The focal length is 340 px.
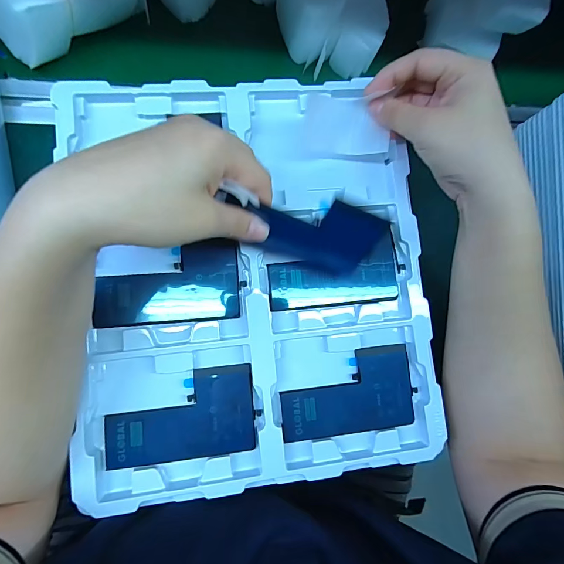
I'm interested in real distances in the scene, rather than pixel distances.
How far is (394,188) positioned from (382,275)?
0.08 m

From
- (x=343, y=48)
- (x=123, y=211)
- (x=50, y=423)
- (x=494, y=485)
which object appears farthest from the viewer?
(x=343, y=48)

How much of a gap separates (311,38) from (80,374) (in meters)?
0.35

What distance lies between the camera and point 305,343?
28.1 centimetres

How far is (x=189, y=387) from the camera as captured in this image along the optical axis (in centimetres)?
26.2

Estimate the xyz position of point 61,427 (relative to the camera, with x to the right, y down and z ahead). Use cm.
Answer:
(-14.4, 9.5, 22.3)

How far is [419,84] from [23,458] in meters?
0.38

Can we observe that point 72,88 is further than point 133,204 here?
Yes

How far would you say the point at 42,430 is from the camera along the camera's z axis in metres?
0.21

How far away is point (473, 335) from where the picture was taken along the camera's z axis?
27.0 cm

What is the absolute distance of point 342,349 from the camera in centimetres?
28.2

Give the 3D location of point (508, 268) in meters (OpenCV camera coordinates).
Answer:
(0.158, -0.010, 0.240)

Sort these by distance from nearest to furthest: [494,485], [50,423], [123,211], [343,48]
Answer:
[123,211] → [50,423] → [494,485] → [343,48]

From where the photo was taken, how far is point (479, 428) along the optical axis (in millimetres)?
269

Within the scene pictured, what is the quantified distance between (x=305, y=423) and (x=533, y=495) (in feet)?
0.52

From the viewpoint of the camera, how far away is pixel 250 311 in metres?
0.27

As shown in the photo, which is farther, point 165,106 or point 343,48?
point 343,48

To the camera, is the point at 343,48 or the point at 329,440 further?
the point at 343,48

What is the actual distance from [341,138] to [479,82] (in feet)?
0.33

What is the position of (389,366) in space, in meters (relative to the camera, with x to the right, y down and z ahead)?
(0.089, 0.070, 0.284)

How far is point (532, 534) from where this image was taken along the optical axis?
0.21 meters

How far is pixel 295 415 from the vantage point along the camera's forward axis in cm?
27.0

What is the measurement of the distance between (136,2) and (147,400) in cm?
34.4
